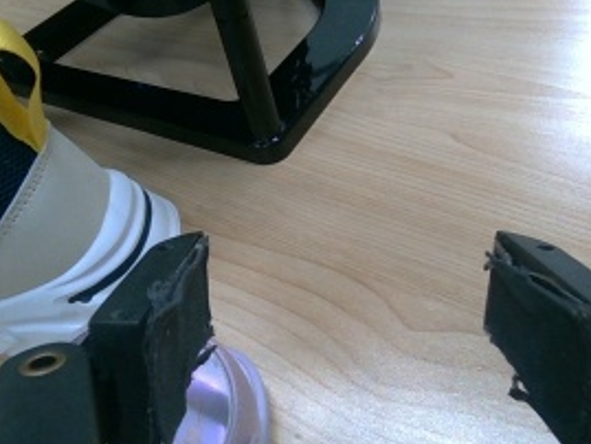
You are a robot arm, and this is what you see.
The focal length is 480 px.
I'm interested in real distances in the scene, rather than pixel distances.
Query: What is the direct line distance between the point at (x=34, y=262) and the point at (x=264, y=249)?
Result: Approximately 0.091 metres
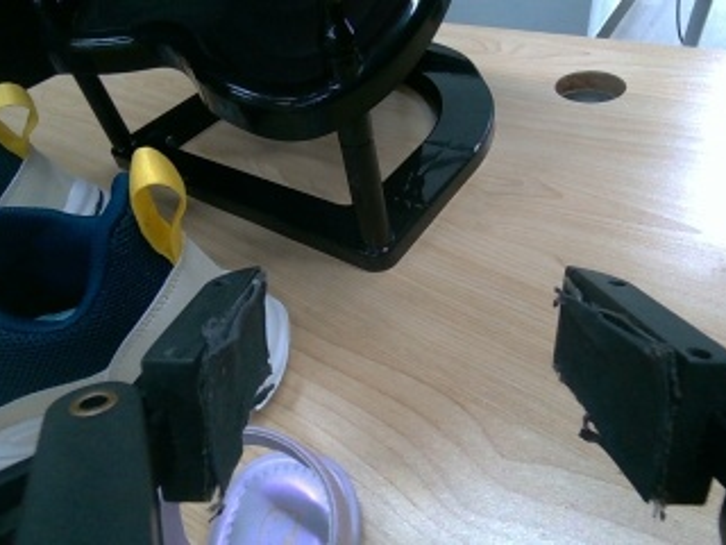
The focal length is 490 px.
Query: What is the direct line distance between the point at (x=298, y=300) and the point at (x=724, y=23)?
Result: Approximately 1.951 metres
